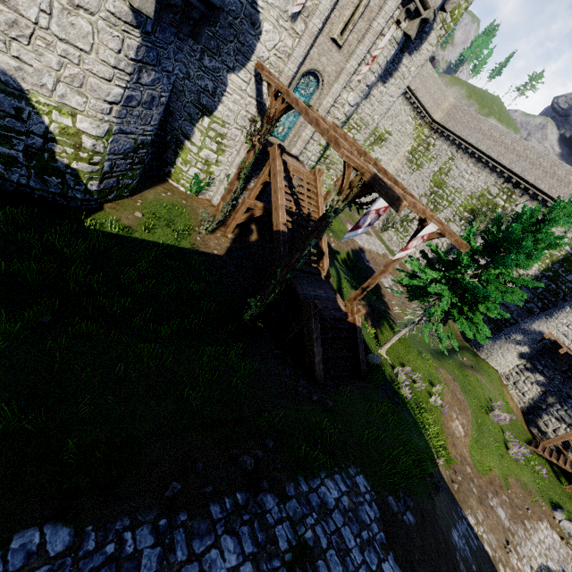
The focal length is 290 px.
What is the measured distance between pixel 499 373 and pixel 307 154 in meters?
25.0

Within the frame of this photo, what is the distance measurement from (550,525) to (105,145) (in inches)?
1131

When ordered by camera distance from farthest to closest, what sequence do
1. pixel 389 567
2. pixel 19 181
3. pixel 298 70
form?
1. pixel 298 70
2. pixel 19 181
3. pixel 389 567

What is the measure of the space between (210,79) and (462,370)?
81.2 feet

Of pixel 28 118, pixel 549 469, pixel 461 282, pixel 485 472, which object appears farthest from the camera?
pixel 549 469

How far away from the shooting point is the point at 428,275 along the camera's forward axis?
14.0 meters

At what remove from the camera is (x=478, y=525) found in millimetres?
11898

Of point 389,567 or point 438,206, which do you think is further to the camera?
point 438,206

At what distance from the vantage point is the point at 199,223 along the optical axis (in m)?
14.4

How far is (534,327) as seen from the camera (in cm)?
2400

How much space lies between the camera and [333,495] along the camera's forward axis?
6.27 m

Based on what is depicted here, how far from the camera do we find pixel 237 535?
15.2 feet

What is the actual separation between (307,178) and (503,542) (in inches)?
760

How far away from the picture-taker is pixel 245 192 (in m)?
18.7

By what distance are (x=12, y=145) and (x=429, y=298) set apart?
1806 centimetres

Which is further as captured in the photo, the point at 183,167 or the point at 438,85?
the point at 438,85

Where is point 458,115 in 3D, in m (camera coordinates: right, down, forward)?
(19.90, -19.59, 32.91)

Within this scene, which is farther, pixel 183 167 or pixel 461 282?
pixel 183 167

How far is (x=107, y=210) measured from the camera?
12.3 metres

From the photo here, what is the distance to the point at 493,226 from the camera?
13.2m

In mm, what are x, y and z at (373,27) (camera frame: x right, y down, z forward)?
(4282, -12715, 14055)

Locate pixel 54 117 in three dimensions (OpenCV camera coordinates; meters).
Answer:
(-7.35, -5.36, 9.10)

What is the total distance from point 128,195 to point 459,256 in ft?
51.3
